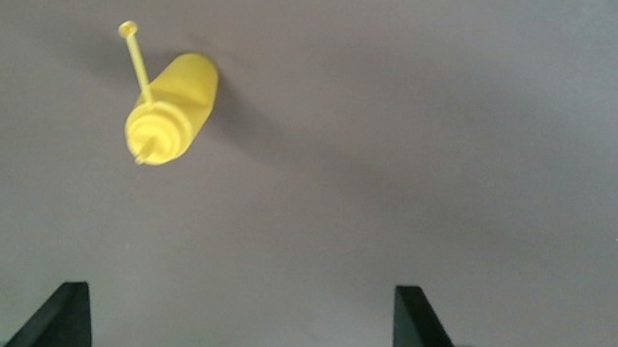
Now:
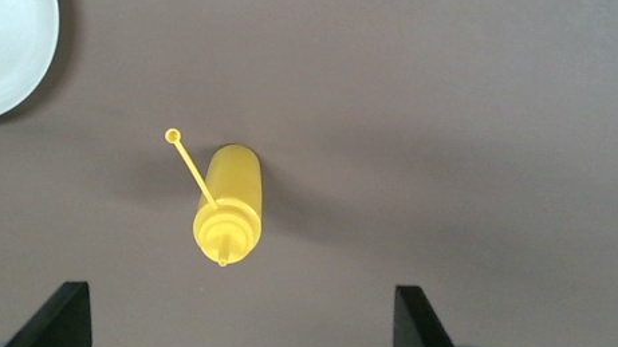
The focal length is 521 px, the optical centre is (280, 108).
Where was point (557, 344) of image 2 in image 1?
[451, 301]
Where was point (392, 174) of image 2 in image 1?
[343, 116]
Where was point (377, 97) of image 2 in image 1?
[349, 39]
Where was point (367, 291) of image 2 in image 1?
[294, 214]
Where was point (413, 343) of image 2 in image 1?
on the gripper
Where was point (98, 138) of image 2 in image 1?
[69, 10]
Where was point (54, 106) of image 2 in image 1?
out of view
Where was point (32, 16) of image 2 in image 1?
out of view
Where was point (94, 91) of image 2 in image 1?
out of view
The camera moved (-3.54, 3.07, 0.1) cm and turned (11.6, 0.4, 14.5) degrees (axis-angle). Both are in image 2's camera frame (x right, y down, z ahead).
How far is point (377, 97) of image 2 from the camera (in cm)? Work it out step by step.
In image 1: (349, 39)
Lens distortion: small
Without the rotation = (349, 39) rotated by (-11.6, -0.4, -14.5) degrees = (339, 129)
Disparity in x = 339 − 377 = -38 px
Pixels from centre = 339 − 280 = 59 px
Depth = (focal length × move right − pixels from centre × move ahead) ÷ disparity = (521 × (-3.54) − 59 × 0.1) ÷ (-38) = (-1844.34 − 5.9) ÷ (-38) = -1850.24 ÷ (-38) = 48.7 cm
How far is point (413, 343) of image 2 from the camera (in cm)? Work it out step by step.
In image 1: it moves with the camera, so can't triangulate
Depth by eye ≈ 12.6 cm
